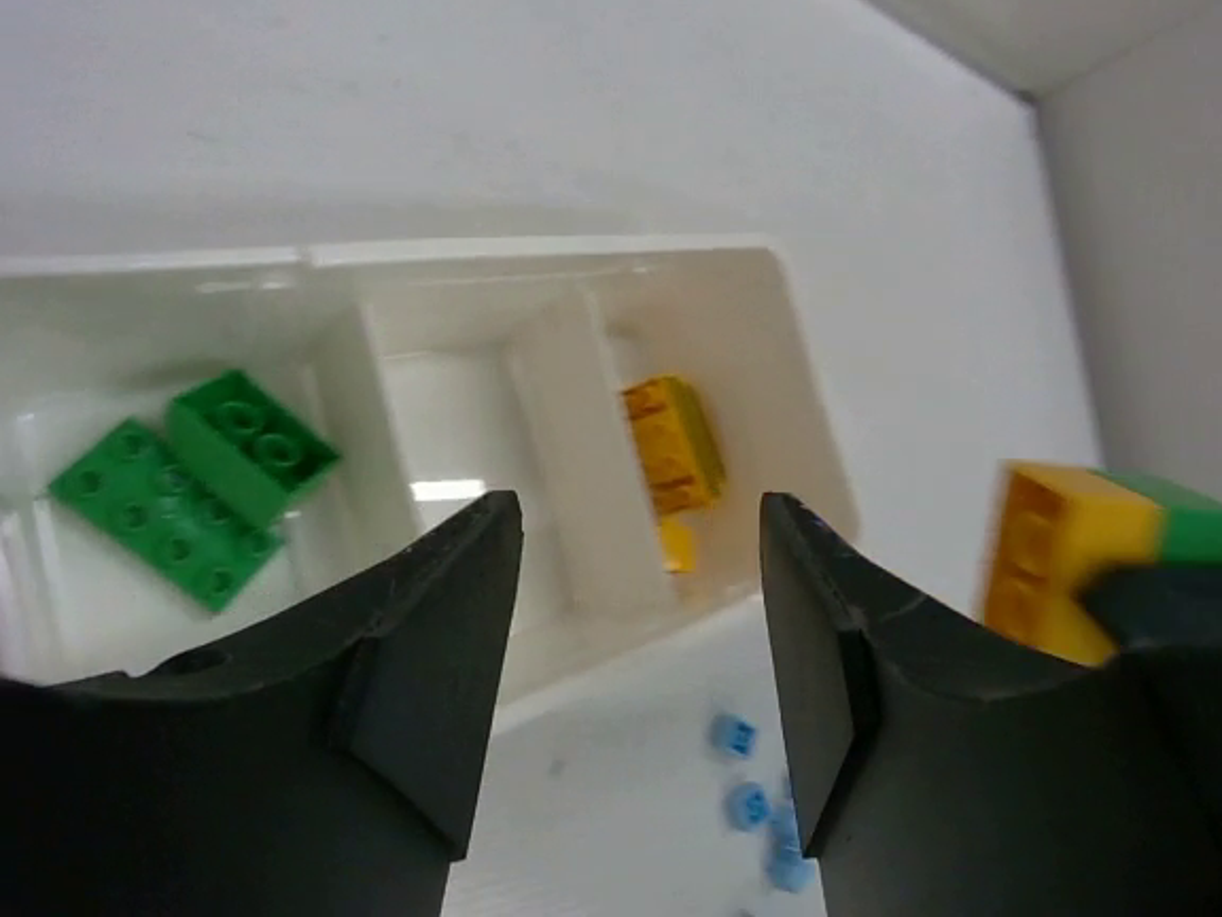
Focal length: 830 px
[request] Can you confirm whether the green lego at [238, 440] is narrower than 6 centimeters?
[A] No [B] Yes
[reply] B
[request] How far should the green lego at [238, 440] move left/right, up/down and forward/back, in the camera's frame, to reach where the small green brick at [130, 487] is?
[A] 3.0 centimeters to the left / 1.4 centimeters down / 0.7 centimeters back [B] 3.0 centimeters to the right / 1.4 centimeters down / 0.7 centimeters back
[reply] A
